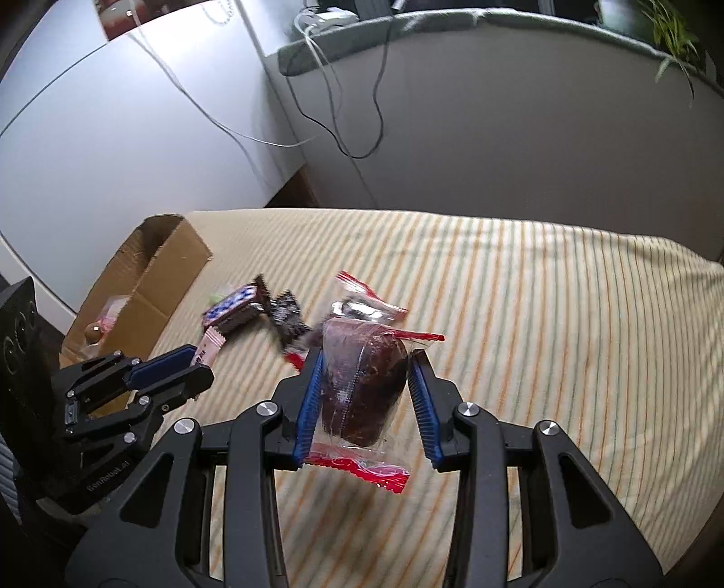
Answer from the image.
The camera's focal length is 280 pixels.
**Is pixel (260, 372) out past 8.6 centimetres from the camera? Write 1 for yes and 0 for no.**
1

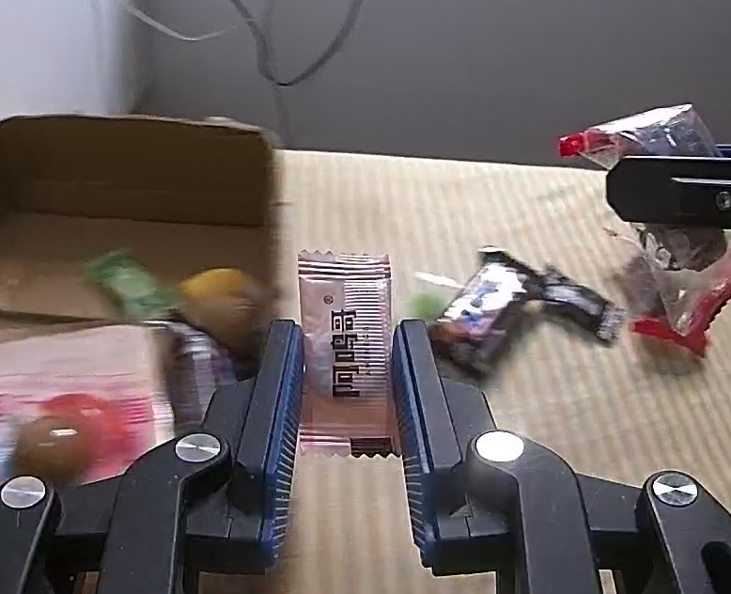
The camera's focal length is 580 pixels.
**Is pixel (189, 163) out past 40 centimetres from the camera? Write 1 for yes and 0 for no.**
0

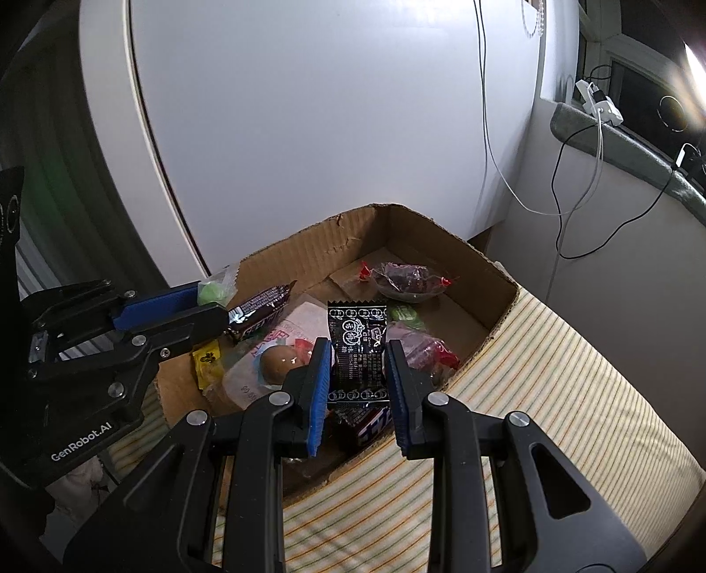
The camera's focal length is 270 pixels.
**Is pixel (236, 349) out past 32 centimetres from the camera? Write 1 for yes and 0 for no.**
0

